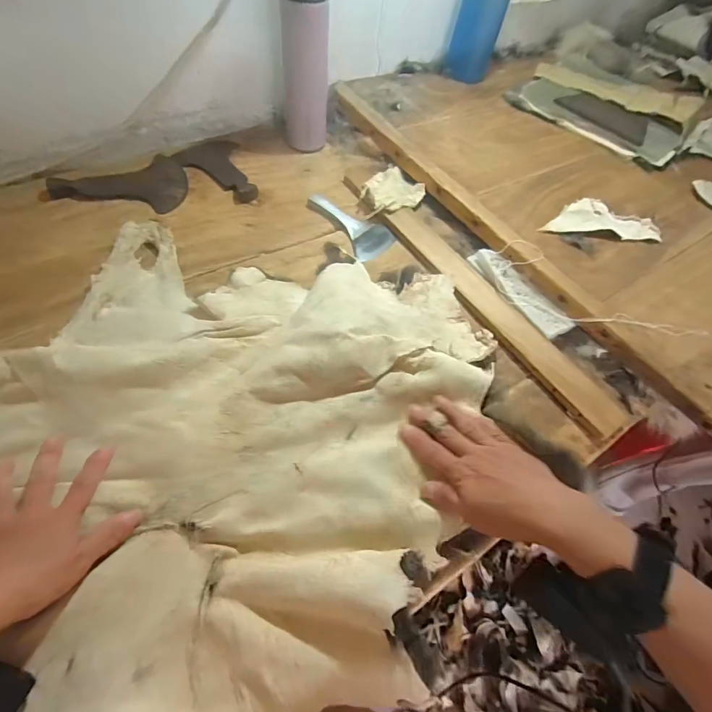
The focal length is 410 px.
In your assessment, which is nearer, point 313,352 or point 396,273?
point 313,352

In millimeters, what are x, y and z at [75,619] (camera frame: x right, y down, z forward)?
(-199, 187, 288)

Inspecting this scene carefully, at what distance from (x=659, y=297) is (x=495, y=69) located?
0.638 m

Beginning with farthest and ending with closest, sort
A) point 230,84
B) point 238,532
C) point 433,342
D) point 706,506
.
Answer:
1. point 706,506
2. point 230,84
3. point 433,342
4. point 238,532

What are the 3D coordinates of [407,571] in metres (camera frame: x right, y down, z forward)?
(0.038, 0.159, 0.298)

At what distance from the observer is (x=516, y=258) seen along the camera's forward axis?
1.742 feet

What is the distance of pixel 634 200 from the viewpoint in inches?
24.70

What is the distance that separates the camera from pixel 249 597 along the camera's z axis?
1.021ft

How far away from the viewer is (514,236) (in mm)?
535

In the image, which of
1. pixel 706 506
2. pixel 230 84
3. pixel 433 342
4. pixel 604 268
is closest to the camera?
pixel 433 342

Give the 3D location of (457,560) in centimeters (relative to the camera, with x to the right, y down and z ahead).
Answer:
(8.8, 17.6, 35.0)

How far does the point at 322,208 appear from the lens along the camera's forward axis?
1.898 ft

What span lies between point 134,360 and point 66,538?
6.24 inches

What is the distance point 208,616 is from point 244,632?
0.029 meters

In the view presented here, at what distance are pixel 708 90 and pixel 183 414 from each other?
1.230 m

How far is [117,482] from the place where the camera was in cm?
34.8

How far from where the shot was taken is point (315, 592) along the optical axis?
0.298 meters

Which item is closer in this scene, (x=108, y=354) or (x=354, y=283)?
(x=108, y=354)

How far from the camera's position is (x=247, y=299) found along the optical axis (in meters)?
0.462

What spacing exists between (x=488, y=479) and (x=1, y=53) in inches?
27.32

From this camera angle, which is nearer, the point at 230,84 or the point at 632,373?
the point at 632,373

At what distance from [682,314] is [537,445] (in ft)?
1.032

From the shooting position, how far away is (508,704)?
1.036 meters
